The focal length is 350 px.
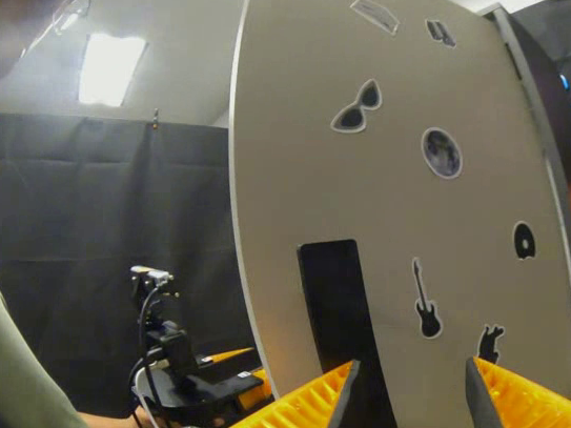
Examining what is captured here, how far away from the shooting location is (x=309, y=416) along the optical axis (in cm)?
9.5

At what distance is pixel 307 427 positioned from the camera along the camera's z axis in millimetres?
88

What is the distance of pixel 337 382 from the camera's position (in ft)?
0.399

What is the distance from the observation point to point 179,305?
100.1cm

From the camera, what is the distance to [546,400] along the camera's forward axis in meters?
0.067

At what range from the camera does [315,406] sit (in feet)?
0.334

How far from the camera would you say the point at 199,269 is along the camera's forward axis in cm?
110.0

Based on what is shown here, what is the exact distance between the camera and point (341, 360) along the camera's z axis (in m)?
0.141

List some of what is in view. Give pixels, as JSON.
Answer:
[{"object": "black handle", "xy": [337, 296]}]
